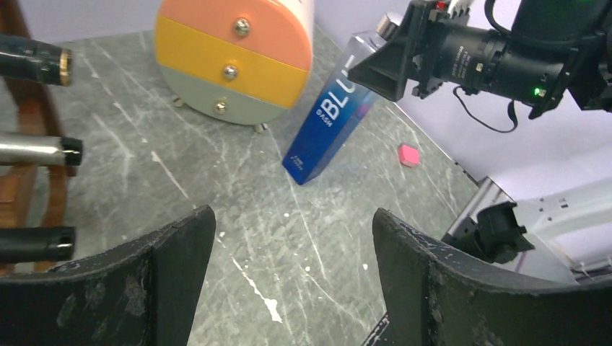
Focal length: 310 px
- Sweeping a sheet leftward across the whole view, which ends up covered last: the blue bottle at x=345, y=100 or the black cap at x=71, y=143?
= the black cap
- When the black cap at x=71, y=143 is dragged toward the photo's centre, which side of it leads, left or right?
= right
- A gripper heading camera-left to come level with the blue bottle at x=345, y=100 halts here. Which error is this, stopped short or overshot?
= overshot
